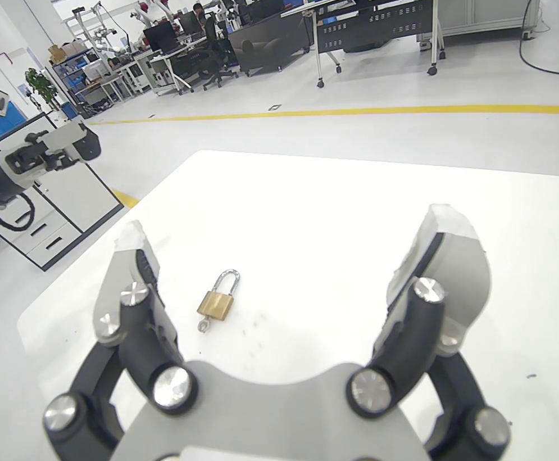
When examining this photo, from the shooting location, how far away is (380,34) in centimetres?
229.6

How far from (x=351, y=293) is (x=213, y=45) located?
17.689 ft

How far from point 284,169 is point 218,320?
34.8 centimetres

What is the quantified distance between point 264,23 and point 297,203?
4450 mm

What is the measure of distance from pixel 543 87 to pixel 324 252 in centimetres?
215.5

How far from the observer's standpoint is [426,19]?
2042mm

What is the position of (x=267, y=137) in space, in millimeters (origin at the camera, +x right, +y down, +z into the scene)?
(-108, -856, 2375)

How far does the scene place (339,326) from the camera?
1.060ft

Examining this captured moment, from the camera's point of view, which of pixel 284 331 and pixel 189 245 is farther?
pixel 189 245

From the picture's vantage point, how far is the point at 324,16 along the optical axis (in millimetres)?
2481

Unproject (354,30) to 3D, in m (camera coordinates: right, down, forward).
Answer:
(0.721, -1.903, 2.384)

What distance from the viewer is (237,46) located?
4.153m

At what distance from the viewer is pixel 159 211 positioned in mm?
626

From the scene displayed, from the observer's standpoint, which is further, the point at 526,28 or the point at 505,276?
the point at 526,28

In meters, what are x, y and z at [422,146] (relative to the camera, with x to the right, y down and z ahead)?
(0.840, -0.497, 1.577)

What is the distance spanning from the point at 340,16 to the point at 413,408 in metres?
3.234

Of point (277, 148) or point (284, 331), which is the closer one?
point (284, 331)

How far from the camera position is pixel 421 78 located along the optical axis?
2.193 metres

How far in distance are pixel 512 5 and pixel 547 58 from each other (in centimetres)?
60.9

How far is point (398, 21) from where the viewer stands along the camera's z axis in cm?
216.0

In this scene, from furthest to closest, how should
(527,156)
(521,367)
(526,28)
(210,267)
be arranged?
(526,28) → (527,156) → (210,267) → (521,367)

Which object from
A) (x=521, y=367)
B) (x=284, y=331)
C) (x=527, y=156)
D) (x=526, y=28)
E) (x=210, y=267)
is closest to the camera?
(x=521, y=367)

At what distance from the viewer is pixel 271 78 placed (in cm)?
384.6
